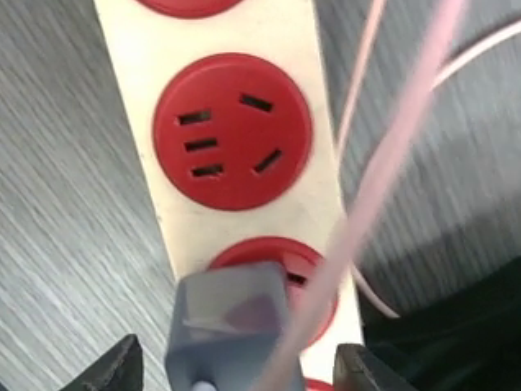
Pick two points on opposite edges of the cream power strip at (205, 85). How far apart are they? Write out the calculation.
Physical size ≈ 4.3 cm
Edges: (124, 97), (321, 69)
Size in the image = √((321 - 124)² + (97 - 69)²) = 199 px
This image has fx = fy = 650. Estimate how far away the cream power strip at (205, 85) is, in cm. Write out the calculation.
Distance = focal length × physical size / size in the image = 650 × 4.3 / 199 = 14.0 cm
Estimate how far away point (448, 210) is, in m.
0.216
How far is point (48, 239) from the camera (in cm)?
19.9
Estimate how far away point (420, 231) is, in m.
0.219
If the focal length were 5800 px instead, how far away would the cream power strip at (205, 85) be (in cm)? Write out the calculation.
Distance = focal length × physical size / size in the image = 5800 × 4.3 / 199 = 125.3 cm
